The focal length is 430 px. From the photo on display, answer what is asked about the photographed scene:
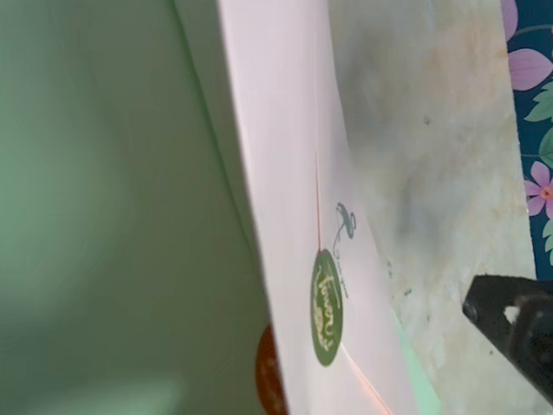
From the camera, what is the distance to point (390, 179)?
197 millimetres

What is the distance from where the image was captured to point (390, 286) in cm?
19.3

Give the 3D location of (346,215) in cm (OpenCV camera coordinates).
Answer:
(2.6, 0.3, 15.6)

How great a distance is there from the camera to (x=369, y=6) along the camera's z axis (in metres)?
0.19

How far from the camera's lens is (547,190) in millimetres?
422

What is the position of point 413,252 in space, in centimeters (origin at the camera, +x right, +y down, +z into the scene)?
(7.0, 2.1, 21.1)

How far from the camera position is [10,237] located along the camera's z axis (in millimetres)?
88

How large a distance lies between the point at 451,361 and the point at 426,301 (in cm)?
4.7

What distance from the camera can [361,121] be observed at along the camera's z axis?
0.18 m

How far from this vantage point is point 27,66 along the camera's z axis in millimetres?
91

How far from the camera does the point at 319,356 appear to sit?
120 millimetres

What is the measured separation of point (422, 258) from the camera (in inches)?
8.53

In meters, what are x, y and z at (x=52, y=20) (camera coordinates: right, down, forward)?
(-0.046, -0.036, 0.094)
